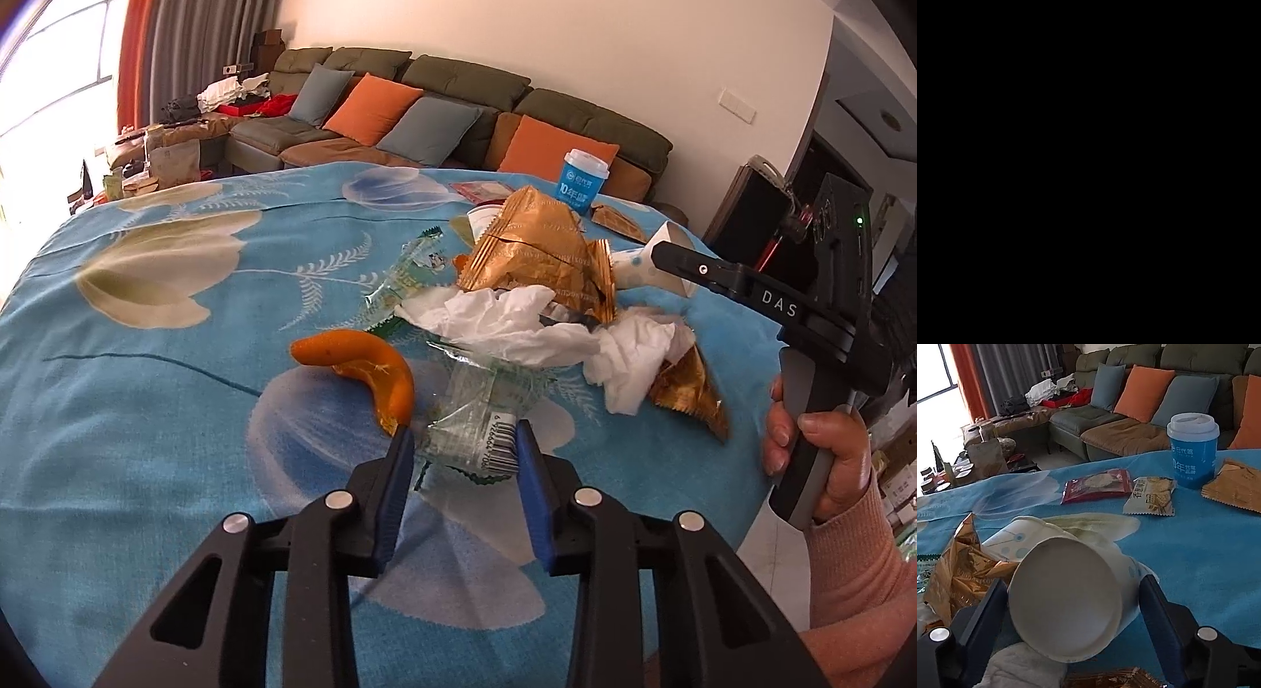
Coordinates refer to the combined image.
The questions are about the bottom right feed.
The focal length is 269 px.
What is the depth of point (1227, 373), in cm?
107.8
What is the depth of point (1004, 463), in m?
1.147
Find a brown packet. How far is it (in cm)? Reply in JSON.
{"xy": [1242, 484], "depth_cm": 23.3}
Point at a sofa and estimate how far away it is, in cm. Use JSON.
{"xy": [1222, 405], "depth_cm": 110.8}
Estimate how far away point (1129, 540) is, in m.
0.225
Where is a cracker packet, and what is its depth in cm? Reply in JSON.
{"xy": [1150, 495], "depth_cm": 26.0}
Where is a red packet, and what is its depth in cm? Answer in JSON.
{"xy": [1098, 484], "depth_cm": 30.9}
